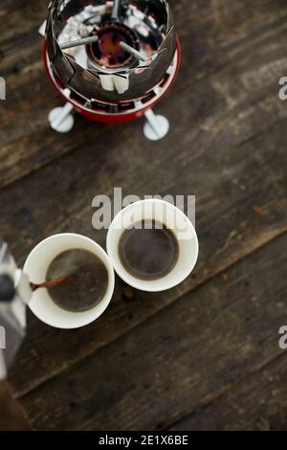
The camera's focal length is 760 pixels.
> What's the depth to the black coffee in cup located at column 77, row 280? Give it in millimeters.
~704 millimeters
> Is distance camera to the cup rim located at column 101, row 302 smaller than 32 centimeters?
no
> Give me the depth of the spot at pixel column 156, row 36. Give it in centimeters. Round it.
~70 centimeters
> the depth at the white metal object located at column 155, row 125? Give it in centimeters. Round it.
~72 centimeters
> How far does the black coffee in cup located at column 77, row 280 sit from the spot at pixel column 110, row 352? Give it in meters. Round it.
~0.08 meters
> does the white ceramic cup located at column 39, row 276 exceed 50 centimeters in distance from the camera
yes
